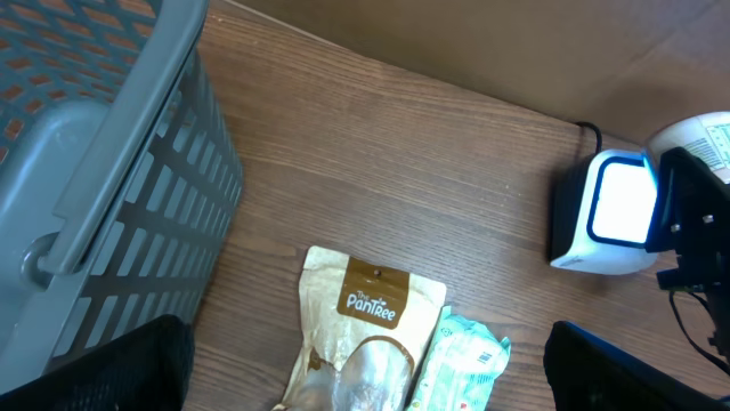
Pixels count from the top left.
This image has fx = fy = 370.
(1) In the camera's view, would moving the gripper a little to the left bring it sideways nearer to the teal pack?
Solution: No
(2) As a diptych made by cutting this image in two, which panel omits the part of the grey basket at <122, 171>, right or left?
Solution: Right
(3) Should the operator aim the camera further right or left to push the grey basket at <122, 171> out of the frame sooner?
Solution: Right
